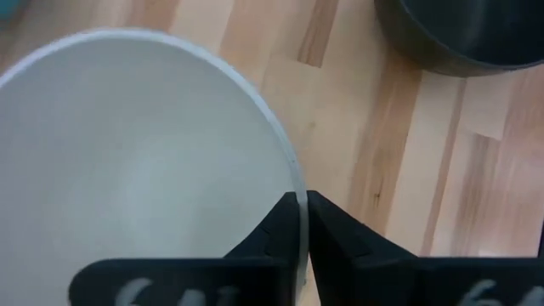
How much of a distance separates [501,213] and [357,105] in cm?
16.1

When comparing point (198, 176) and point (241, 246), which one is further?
point (198, 176)

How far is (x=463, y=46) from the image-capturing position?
24.4cm

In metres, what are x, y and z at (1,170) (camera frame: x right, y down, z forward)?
(-0.117, 0.006, 0.116)

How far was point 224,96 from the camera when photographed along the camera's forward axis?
0.386 ft

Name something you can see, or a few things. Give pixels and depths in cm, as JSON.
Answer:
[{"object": "white bowl", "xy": [127, 170], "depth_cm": 13.8}]

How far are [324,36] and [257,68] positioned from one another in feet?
0.220

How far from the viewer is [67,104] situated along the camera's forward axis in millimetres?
120

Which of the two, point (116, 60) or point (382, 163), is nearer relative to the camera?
point (116, 60)

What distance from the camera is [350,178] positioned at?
234 millimetres

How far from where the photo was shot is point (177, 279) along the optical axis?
0.116 ft

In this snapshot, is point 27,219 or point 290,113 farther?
point 290,113

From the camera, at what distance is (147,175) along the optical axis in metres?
0.140

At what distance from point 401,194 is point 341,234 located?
19.2cm

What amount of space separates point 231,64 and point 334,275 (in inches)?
8.04

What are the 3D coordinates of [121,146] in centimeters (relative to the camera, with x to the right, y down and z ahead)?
(-7.6, -0.5, 13.5)

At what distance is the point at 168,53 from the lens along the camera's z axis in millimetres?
112

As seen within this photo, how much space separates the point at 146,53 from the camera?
0.369 feet
